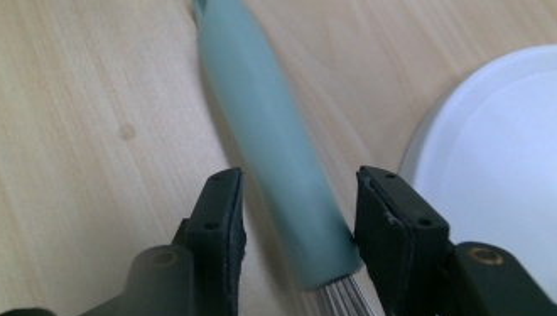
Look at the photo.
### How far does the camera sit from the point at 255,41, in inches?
5.1

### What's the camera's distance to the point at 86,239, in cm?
11.7

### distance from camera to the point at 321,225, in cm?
9.7

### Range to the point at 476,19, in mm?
188

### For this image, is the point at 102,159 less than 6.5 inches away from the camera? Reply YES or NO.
YES

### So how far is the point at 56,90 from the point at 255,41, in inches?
2.9

